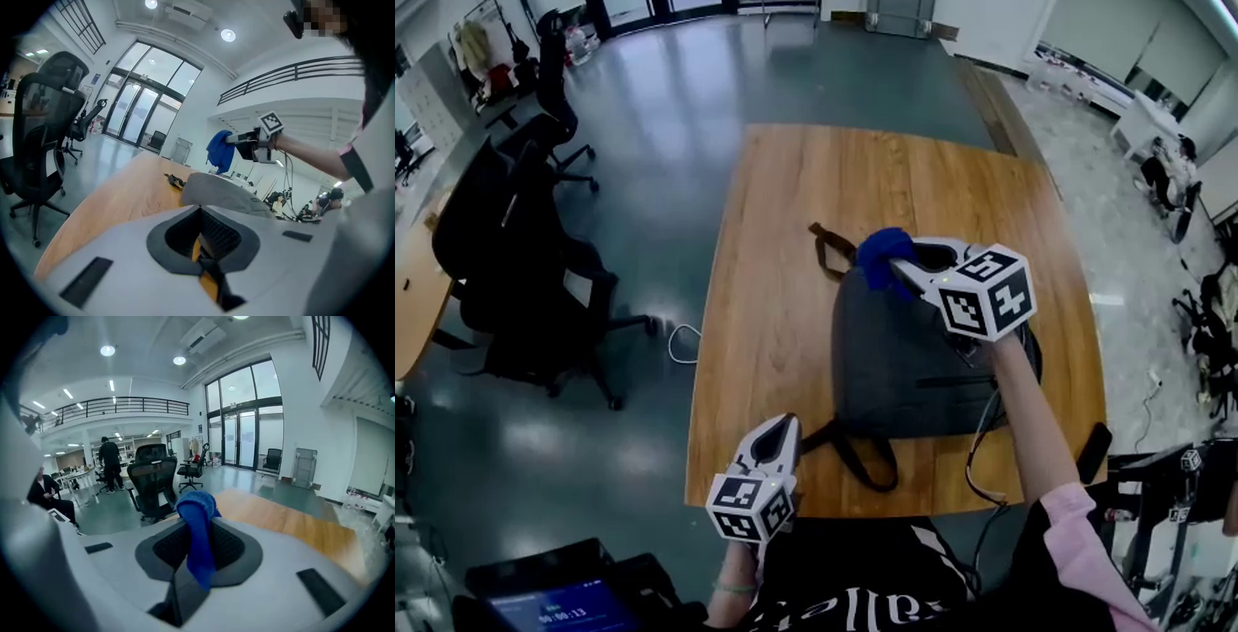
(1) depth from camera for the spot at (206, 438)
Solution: 493 cm
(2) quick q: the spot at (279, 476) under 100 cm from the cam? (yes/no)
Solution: no
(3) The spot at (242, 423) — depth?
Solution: 347 cm
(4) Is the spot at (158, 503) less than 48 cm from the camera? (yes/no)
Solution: no
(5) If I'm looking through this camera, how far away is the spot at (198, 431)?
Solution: 501 cm
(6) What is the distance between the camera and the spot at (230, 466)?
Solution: 434 cm
